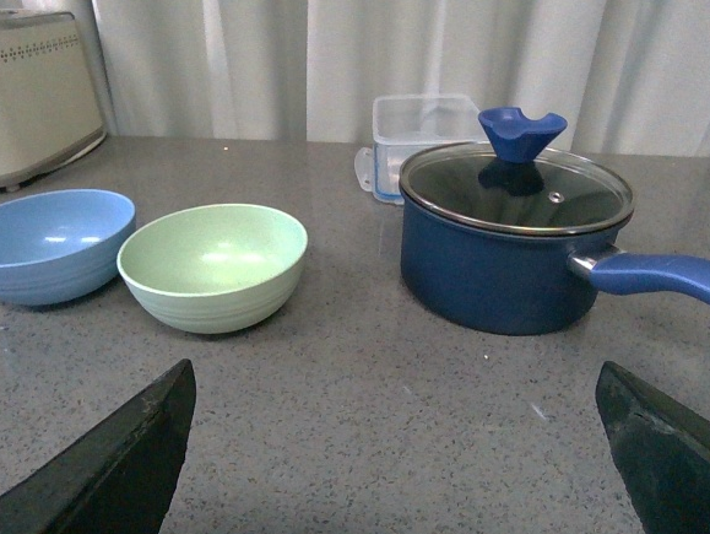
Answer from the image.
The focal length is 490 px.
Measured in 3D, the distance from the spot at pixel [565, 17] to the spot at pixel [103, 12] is 616 mm.
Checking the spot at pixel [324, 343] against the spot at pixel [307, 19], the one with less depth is the spot at pixel [324, 343].
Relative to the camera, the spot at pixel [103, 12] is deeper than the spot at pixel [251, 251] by 248 mm.
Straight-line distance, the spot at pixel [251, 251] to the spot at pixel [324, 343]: 116 mm.
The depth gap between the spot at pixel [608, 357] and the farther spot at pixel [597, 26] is 288 mm.
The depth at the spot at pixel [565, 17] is 614 mm.
